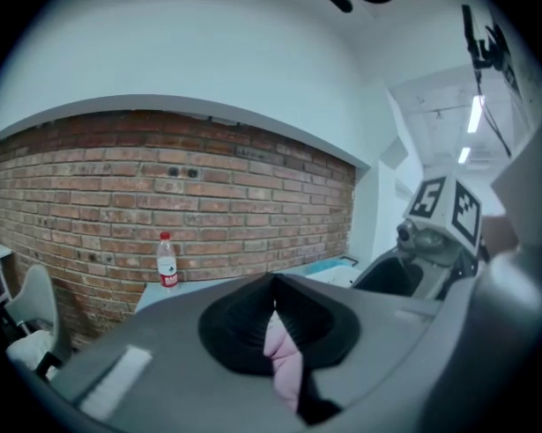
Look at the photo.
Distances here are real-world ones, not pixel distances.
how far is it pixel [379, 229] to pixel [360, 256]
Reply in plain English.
The segment joining pixel [379, 229] and pixel [360, 256] has a length of 244mm.
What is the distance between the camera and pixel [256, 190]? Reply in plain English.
Along the camera's viewing axis, pixel [256, 190] is 573mm out.
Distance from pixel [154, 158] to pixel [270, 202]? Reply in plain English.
Going straight from pixel [270, 202] to pixel [154, 158] covers 509mm.
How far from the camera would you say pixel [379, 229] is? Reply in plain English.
In this image, the depth of pixel [379, 229] is roughly 812mm.
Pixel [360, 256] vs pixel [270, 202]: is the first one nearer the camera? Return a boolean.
false
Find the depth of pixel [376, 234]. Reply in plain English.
The estimated depth of pixel [376, 234] from the camera is 801mm.
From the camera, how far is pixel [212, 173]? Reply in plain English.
From the lens, pixel [212, 173] is about 481mm away.
